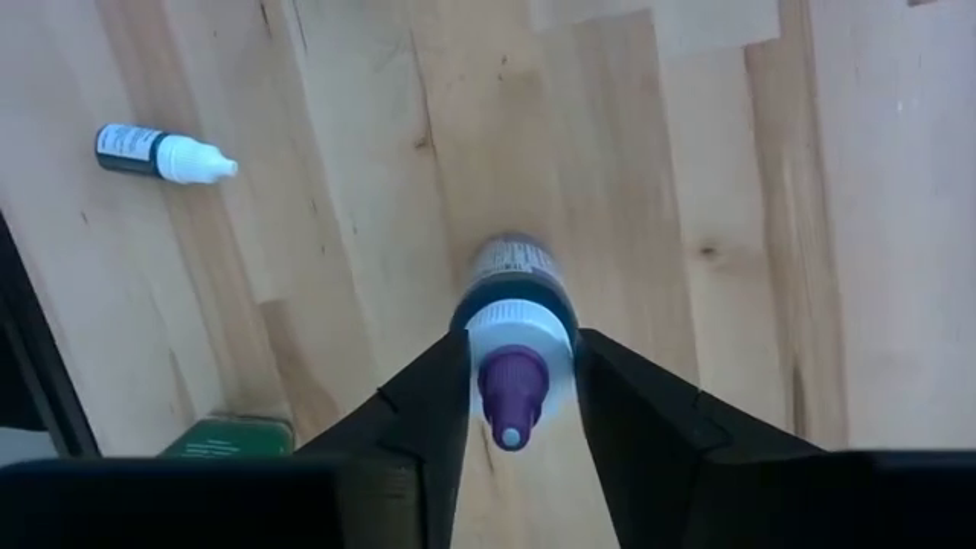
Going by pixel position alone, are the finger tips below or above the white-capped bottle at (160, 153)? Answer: below
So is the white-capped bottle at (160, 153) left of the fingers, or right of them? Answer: left
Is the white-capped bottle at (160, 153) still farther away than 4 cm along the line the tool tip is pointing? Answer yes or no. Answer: yes
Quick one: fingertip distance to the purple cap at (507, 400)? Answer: approx. 1.8 cm
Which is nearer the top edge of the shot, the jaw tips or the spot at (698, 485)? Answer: the jaw tips
